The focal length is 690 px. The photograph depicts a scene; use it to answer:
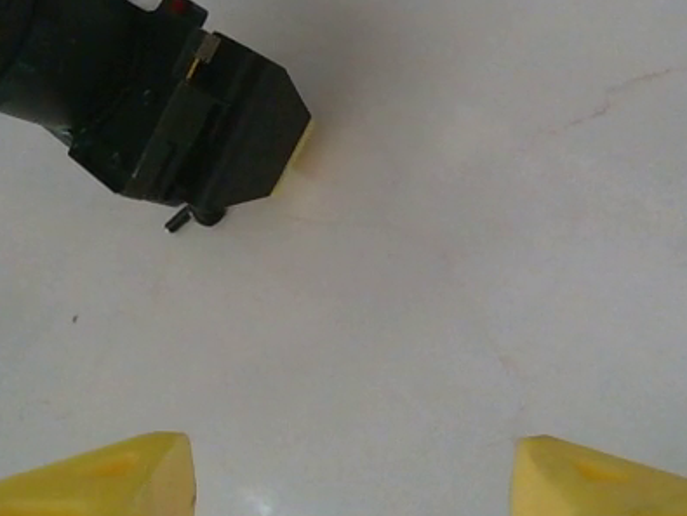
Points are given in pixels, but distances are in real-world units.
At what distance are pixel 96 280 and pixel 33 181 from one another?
0.085 meters

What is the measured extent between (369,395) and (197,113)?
12.3cm

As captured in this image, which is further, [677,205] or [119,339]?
[119,339]

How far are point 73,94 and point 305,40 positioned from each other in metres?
0.133

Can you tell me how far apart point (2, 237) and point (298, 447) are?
0.227m

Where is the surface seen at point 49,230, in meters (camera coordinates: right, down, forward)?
(-0.160, -0.015, 0.370)

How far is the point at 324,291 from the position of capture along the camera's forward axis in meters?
0.284

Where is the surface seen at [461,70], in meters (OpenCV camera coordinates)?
(0.048, -0.077, 0.277)

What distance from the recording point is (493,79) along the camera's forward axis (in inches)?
10.60

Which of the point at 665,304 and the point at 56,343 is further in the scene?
the point at 56,343

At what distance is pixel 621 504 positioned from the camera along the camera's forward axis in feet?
0.235

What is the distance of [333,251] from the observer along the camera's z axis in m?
0.286

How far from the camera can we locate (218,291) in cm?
30.9

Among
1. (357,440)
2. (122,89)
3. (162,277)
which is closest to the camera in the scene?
(122,89)

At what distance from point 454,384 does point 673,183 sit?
10.3 cm

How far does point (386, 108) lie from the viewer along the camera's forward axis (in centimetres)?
28.9

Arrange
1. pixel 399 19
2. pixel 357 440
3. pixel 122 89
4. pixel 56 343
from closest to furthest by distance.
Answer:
pixel 122 89, pixel 357 440, pixel 399 19, pixel 56 343

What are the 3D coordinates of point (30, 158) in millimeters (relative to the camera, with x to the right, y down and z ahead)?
(-181, -57, 391)

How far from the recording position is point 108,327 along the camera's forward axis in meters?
0.335

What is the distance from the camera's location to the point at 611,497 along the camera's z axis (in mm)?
73

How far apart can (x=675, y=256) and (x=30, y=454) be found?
0.997ft

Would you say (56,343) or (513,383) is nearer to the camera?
(513,383)

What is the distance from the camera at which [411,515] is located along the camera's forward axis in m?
0.248
